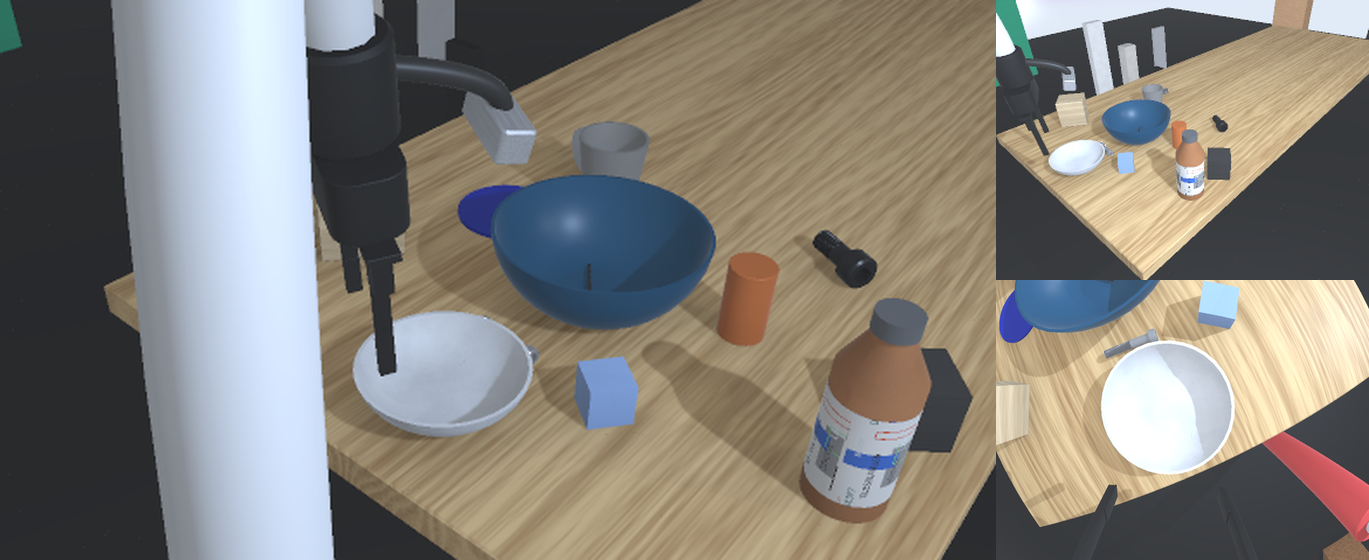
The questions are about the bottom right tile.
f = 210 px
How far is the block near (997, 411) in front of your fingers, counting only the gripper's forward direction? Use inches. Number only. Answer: 2.2
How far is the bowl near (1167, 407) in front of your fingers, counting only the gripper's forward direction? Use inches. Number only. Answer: 3.5
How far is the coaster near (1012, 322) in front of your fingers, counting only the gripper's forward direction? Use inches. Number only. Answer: 4.9
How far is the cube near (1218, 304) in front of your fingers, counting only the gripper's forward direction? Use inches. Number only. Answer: 2.3
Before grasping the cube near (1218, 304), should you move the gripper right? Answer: Yes.
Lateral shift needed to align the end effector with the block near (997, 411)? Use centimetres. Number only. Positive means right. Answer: -20.6
